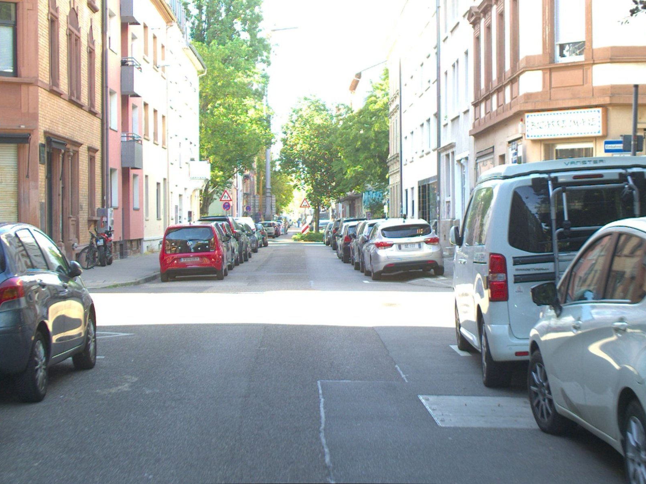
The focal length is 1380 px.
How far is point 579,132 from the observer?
31970mm

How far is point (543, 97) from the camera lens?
32.8 m

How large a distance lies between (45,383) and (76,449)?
7.43ft

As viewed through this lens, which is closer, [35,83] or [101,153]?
[35,83]

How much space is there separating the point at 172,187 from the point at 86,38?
24385 millimetres

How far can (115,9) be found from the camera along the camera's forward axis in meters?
45.7

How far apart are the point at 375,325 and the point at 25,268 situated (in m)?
8.22

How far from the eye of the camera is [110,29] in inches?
1754

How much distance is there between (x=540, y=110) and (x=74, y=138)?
40.4 ft

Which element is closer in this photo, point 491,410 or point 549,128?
point 491,410

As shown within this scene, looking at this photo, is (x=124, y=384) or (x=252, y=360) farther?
(x=252, y=360)

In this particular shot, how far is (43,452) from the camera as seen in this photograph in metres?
8.94

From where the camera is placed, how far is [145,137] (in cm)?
5332

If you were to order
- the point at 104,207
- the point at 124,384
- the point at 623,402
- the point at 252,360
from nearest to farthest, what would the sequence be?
the point at 623,402, the point at 124,384, the point at 252,360, the point at 104,207

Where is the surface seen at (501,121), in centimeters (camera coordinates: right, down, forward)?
(501, -338, 3897)

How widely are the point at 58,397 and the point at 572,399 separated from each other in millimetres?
4712

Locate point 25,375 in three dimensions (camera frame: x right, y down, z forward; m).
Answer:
(-2.45, 1.09, 11.37)

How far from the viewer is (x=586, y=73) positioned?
105 feet

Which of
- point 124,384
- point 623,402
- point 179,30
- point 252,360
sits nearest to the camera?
point 623,402

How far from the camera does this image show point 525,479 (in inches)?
314

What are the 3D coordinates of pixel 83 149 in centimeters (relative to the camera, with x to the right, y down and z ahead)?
(-681, -263, 3926)

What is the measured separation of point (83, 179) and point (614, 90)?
1560cm

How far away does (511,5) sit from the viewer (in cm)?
3772
